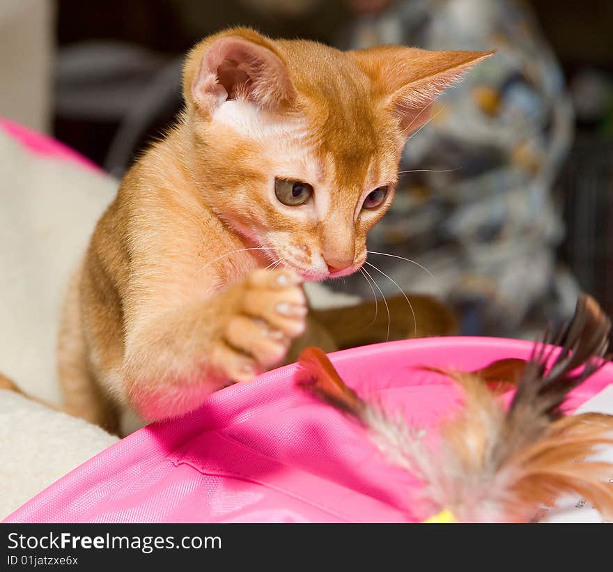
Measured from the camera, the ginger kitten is 0.415 metres away.
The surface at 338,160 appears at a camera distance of 0.401 metres.
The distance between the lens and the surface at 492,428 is 0.329 metres.
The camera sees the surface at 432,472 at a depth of 0.330 metres.
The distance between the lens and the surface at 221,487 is 0.359 metres.
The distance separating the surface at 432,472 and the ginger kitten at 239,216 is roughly 0.135 metres.
